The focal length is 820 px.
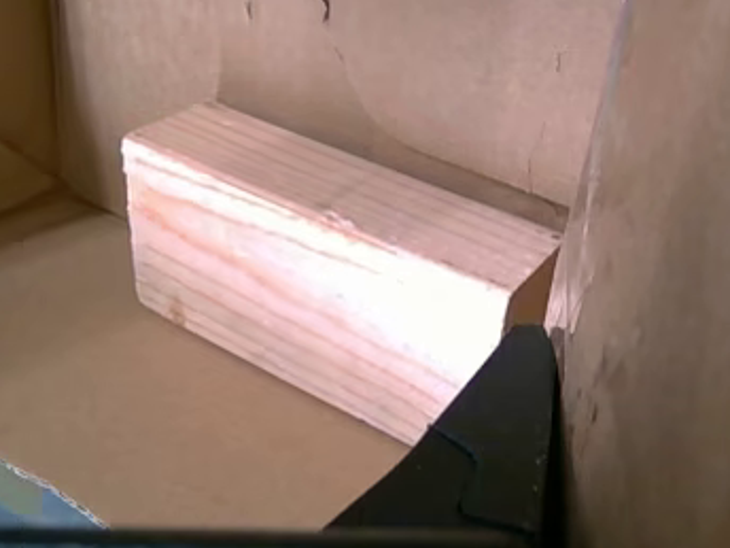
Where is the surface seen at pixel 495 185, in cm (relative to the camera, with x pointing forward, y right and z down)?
(23.0, 3.7, -2.5)

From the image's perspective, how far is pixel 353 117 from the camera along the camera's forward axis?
24.7 cm

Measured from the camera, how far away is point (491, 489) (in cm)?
6.3

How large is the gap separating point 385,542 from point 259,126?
0.235 metres

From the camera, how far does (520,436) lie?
7.2 centimetres

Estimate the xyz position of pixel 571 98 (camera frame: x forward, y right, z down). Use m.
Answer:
(0.212, 0.055, -0.047)

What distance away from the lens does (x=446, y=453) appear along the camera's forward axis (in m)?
0.069

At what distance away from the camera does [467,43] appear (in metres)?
0.224

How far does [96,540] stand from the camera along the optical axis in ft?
0.120

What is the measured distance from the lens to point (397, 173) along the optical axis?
0.800 feet

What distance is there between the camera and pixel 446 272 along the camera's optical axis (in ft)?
0.660

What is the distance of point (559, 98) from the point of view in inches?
8.43

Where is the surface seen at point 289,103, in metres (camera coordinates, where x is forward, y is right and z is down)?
(0.258, -0.023, -0.053)
